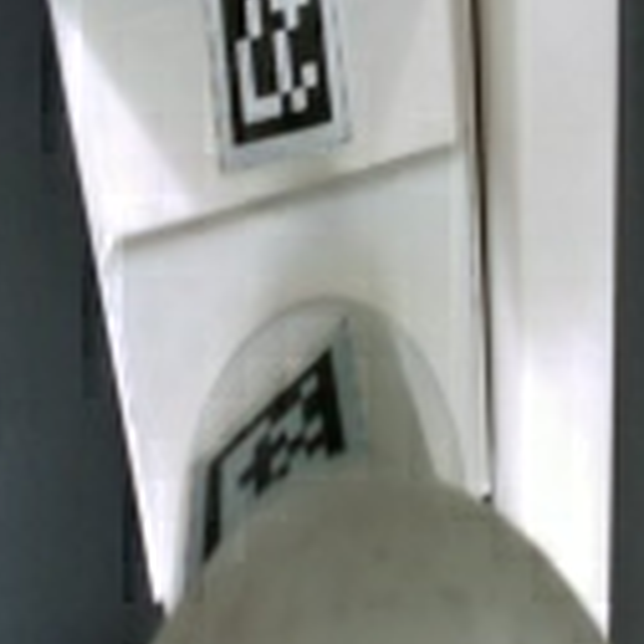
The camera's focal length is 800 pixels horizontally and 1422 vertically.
What is the distance between the camera and point (299, 43)?
~17.3 cm

the depth at point (518, 17)?
~15.2 cm

Please tell me the depth of point (564, 544) as seen from the camera.
~18.1 cm

